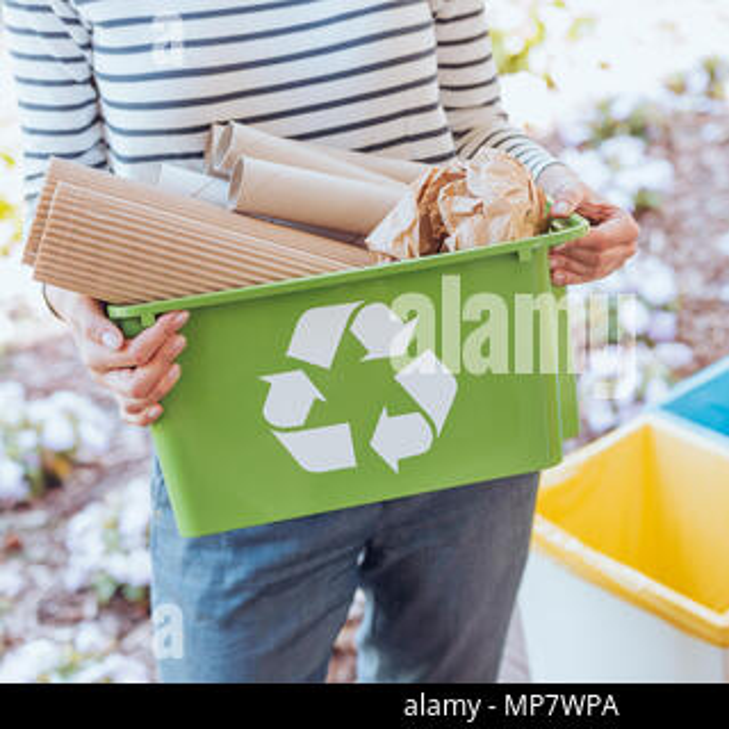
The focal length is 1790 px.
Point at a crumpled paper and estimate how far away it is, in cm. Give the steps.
Pixel: (463, 208)
Opposite edges: (367, 238), (538, 187)
Apparent size = √((538 − 367)² + (238 − 187)²) = 178 px
True size ≈ 15.1 cm
Depth = focal length × true size / apparent size = 1790 × 15.1 / 178 = 151.8 cm
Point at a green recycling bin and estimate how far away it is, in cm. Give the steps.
Pixel: (365, 386)
Opposite edges: (156, 436), (566, 336)
Apparent size = √((566 − 156)² + (436 − 336)²) = 422 px
True size ≈ 36.5 cm
Depth = focal length × true size / apparent size = 1790 × 36.5 / 422 = 154.8 cm
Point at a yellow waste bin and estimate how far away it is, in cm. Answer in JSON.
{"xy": [693, 566], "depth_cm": 215.8}
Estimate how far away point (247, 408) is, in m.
1.545
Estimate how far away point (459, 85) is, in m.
1.740
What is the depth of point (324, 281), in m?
1.485
